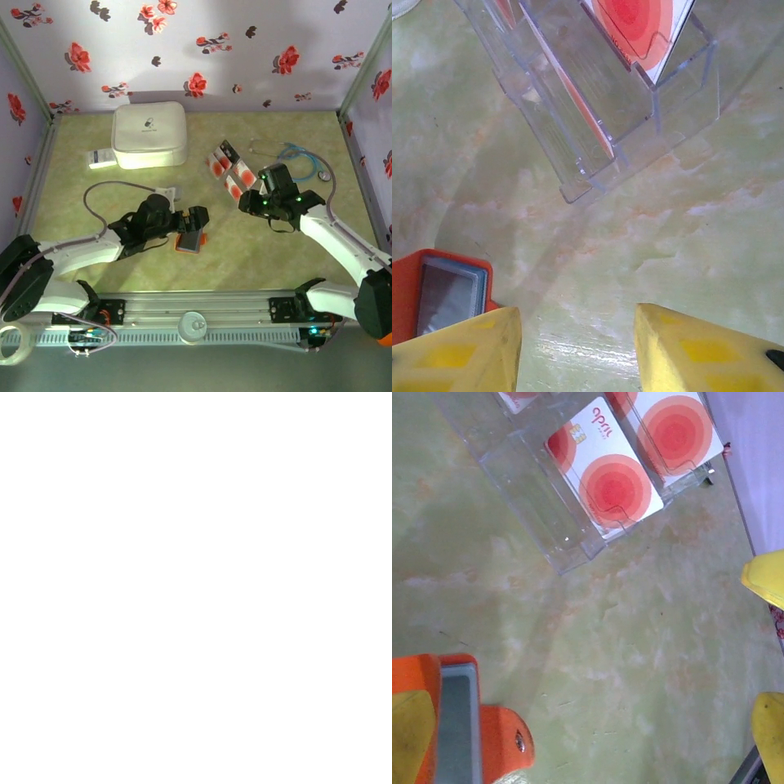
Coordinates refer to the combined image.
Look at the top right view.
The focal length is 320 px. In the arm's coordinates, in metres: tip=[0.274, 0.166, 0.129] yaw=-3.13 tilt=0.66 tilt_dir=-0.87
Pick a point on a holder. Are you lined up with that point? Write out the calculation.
Holder: pixel (415, 306)
Going straight down, the gripper lands at: (661, 262)
Gap right in the picture ≈ -0.204 m
Gap up in the picture ≈ -0.044 m
Picture right, in the arm's axes = (cos(yaw), sin(yaw)) = (cos(-3.13), sin(-3.13)) = (-1.000, -0.012)
Picture up, in the arm's axes = (-sin(yaw), cos(yaw)) = (0.012, -1.000)
Move = gap right * picture right + gap up * picture up = -0.204 * (-1.000, -0.012) + (-0.044) * (0.012, -1.000) = (0.203, 0.046) m
Goal = tip + move = (0.274, 0.166) + (0.203, 0.046) = (0.477, 0.212) m
Distance to move = sqrt(0.203^2 + 0.046^2) = 0.208 m
Lined up (within 0.02 m)? 0.208 >= 0.02, so no
